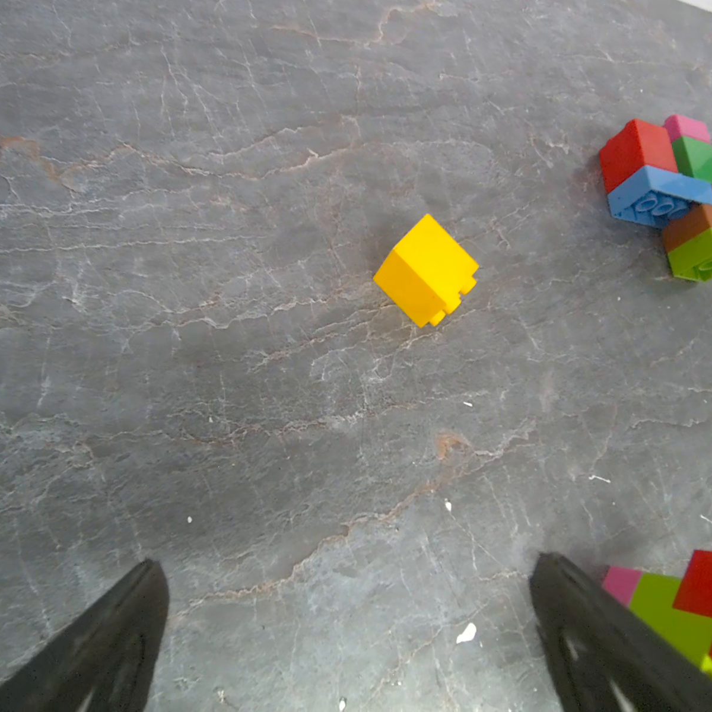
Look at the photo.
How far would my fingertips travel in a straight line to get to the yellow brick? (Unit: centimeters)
14.6
